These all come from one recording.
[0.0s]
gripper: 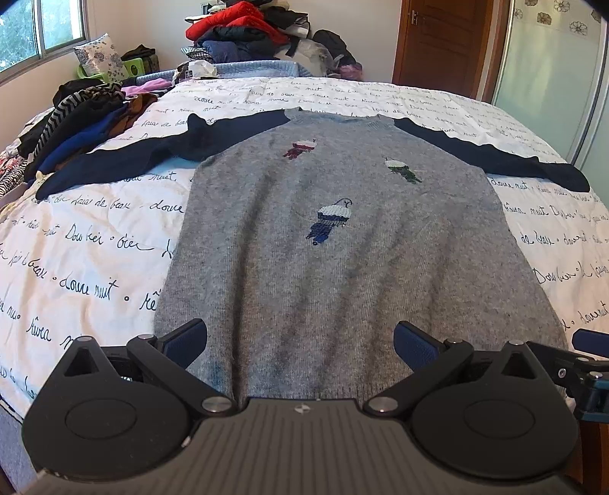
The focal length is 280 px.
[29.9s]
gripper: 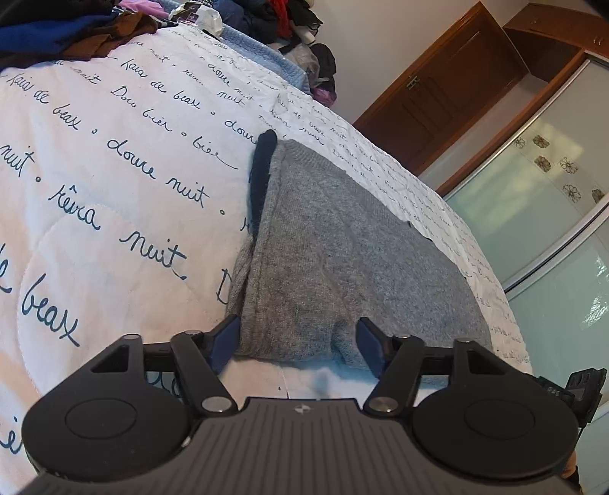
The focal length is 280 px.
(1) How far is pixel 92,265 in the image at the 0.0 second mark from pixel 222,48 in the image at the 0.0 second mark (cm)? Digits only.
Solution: 181.3
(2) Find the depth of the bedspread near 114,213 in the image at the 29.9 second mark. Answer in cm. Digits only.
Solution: 14.5
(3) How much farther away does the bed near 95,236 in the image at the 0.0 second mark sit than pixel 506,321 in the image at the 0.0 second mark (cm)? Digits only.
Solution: 6.5
